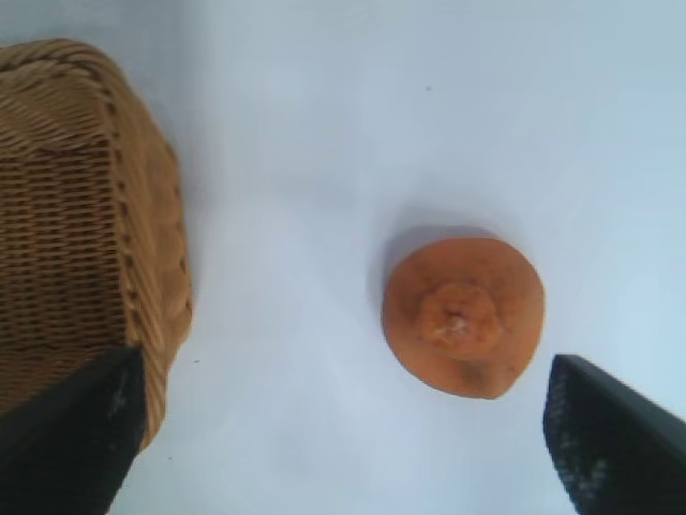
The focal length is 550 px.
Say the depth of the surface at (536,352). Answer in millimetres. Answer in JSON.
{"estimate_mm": 302}

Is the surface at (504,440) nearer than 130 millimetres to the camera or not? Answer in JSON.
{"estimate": false}

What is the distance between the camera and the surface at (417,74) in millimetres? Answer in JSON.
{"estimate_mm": 305}

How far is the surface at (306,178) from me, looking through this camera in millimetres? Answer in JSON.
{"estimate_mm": 318}

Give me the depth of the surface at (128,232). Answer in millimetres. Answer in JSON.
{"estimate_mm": 237}

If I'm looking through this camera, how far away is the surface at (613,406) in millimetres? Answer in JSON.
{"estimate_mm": 96}

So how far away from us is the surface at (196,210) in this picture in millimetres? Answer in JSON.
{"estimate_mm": 330}

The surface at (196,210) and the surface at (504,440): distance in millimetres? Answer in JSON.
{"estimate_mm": 221}

